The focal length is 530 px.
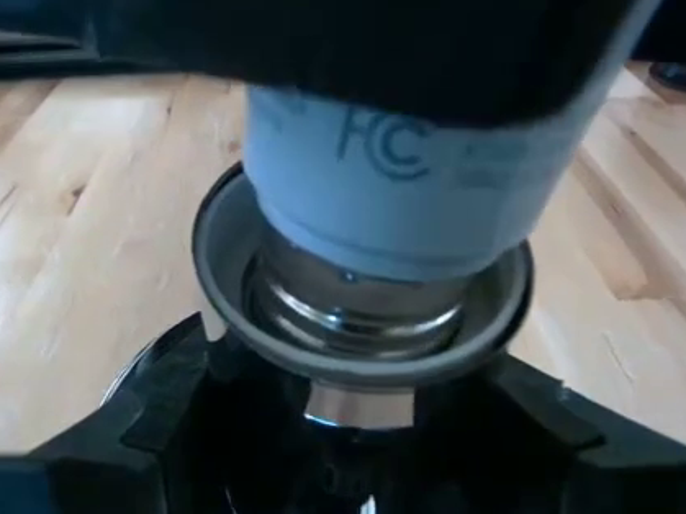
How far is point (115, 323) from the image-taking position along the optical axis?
0.273 m

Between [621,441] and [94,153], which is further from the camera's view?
[94,153]

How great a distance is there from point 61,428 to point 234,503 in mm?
180

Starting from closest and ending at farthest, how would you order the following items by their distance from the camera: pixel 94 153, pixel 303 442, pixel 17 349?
pixel 303 442 → pixel 17 349 → pixel 94 153

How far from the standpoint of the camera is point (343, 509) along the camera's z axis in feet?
0.263

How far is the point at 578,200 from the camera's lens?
36.1 cm

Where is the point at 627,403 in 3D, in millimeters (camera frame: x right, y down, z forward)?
(121, 63, 241)

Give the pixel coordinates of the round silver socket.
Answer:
(357, 311)

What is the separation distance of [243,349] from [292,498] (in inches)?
1.00

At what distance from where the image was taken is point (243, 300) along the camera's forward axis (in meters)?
0.071

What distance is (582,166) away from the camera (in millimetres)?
393

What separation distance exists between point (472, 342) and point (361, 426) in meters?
0.019

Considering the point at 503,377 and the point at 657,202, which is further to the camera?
the point at 657,202

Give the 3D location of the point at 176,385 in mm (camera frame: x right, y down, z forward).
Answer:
(-22, 17, 69)

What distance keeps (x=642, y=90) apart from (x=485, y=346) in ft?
1.682

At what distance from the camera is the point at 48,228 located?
33.9cm

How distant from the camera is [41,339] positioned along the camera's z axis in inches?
10.40

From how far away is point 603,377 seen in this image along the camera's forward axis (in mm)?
251
